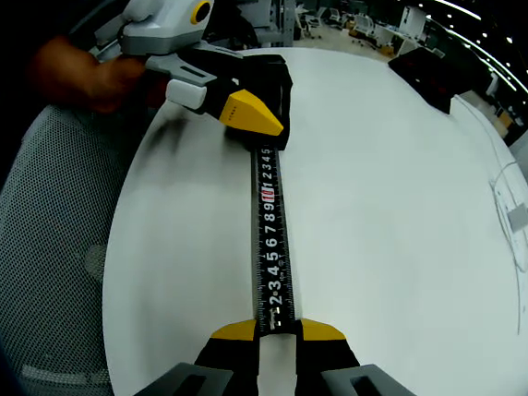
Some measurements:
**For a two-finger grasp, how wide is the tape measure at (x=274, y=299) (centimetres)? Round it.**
2 centimetres

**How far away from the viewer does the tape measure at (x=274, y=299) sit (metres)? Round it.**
0.11 metres

